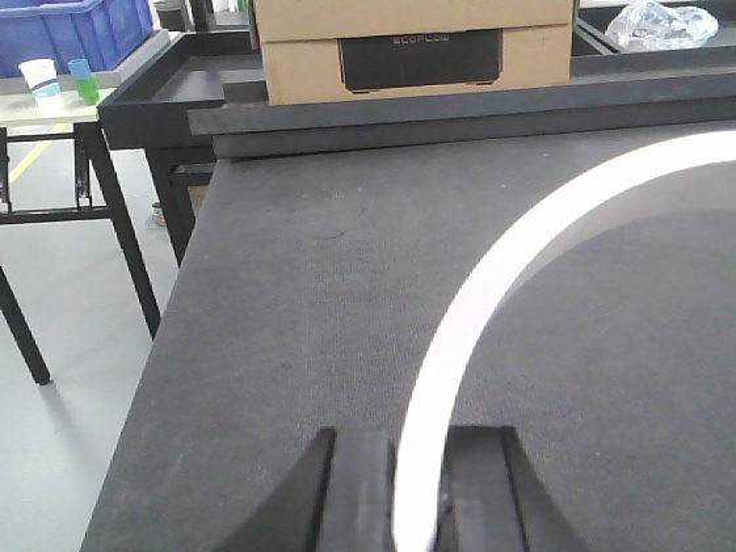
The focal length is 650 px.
the white curved PVC pipe z-depth: 0.121 meters
d(the white curved PVC pipe located at (564, 219), the cardboard box located at (316, 71)): 0.892 meters
length (the cardboard box located at (316, 71)): 0.449 meters
